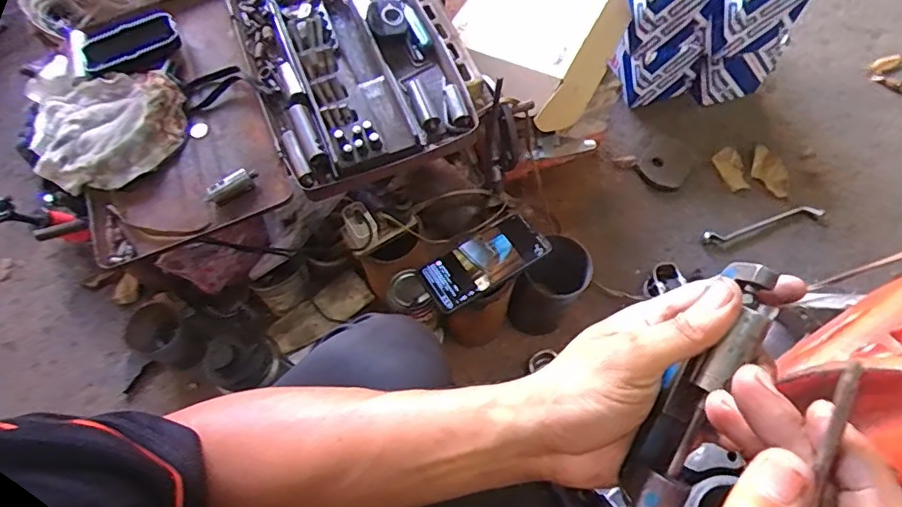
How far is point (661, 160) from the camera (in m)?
1.000
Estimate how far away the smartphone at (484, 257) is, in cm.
71.2
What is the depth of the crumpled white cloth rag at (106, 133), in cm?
63.3
